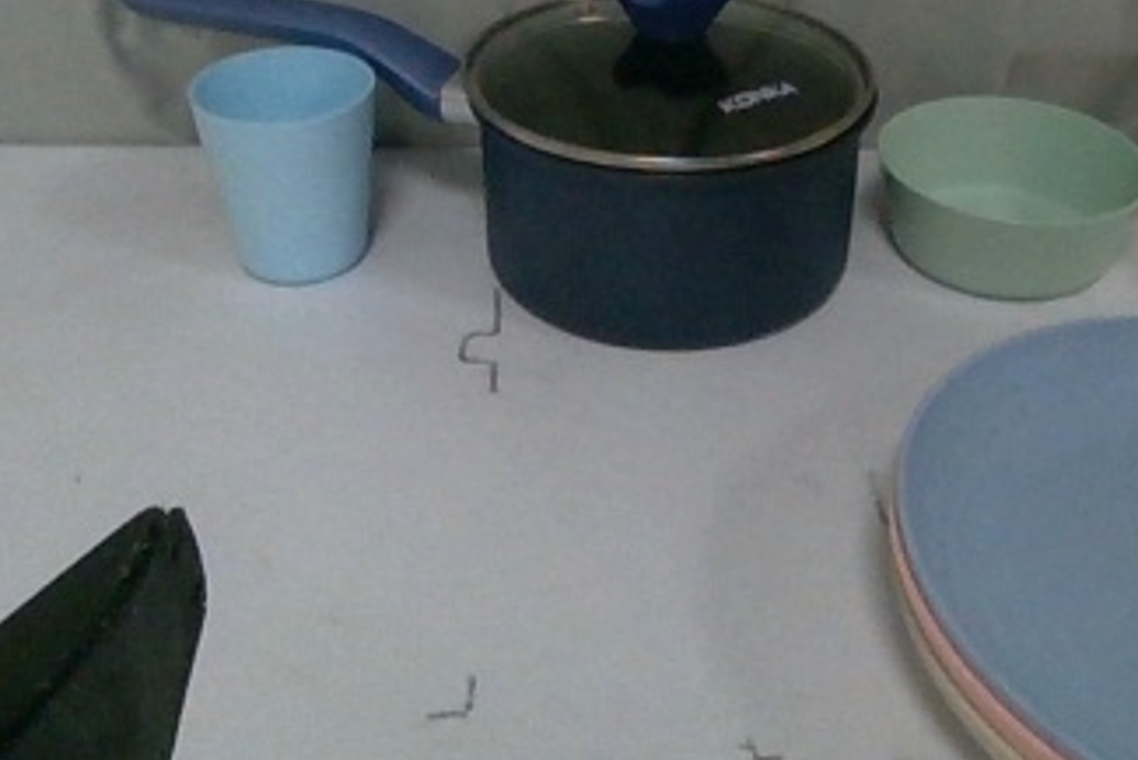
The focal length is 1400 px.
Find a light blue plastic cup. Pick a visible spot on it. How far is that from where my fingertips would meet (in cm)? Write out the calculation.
Where the fingertips would meet: at (734, 522), depth ~ 10.2 cm
Light blue plastic cup: at (288, 180), depth ~ 56.2 cm
Forward = object depth - fingertip depth = 56.2 - 10.2 = 46.0 cm
Right of the fingertips ~ -13.9 cm
Down from the fingertips ~ -4.0 cm
Distance = sqrt(forward**2 + right**2 + down**2) = sqrt(46.0**2 + (-13.9)**2 + (-4.0)**2) = 48.2 cm
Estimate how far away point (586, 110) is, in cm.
53.5
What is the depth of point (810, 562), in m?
0.457
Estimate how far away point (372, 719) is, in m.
0.401
